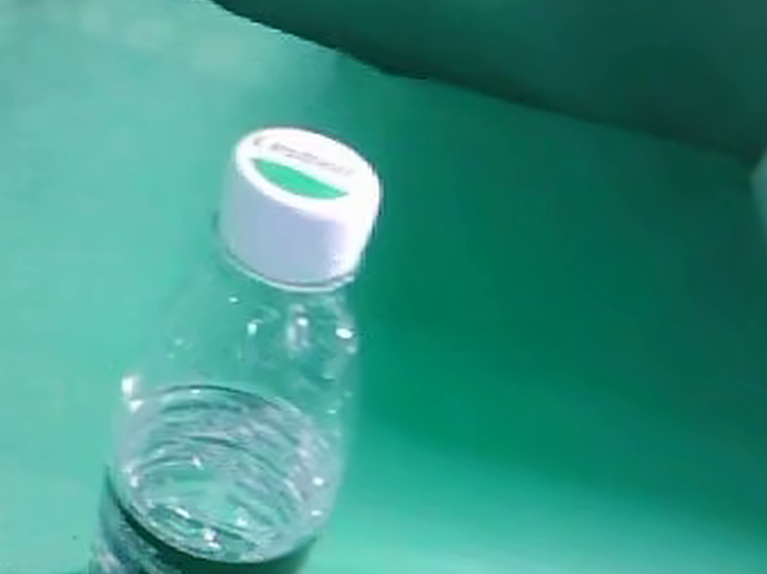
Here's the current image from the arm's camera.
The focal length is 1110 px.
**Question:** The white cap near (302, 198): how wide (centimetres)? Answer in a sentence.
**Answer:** It's about 3.1 centimeters across.

